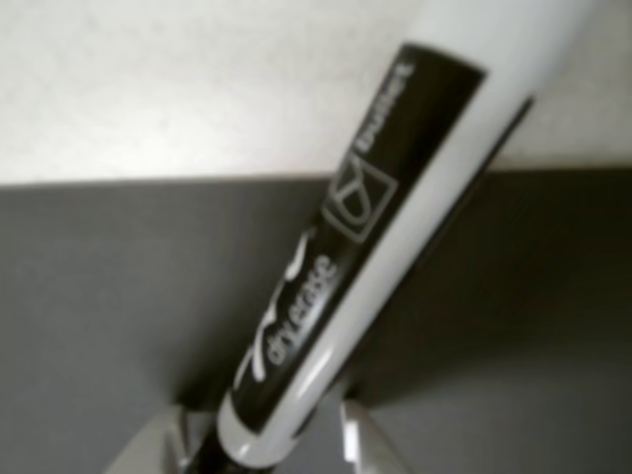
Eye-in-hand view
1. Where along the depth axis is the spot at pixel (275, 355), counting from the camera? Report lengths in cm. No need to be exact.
7 centimetres.
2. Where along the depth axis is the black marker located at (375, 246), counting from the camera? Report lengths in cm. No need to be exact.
6 centimetres.
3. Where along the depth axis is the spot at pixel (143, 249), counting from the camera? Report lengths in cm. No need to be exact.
7 centimetres.
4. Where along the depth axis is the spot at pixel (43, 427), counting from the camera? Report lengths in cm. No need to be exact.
9 centimetres.
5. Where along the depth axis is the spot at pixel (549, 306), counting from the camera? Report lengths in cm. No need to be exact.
8 centimetres.
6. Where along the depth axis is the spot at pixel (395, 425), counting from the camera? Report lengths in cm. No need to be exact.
10 centimetres.
